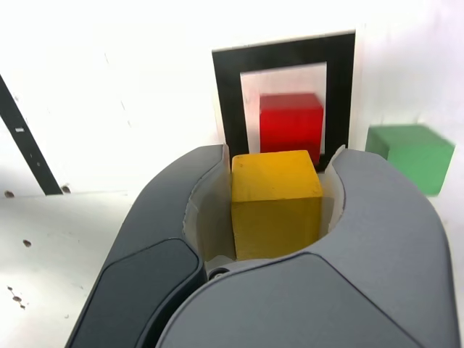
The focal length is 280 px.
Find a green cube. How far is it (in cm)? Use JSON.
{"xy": [412, 155], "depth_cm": 18.5}
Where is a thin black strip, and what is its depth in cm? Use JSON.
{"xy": [25, 138], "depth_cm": 25.1}
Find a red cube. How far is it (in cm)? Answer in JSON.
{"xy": [290, 122], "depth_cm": 18.1}
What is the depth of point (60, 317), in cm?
38.9
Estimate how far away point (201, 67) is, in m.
0.208
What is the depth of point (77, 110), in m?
0.233
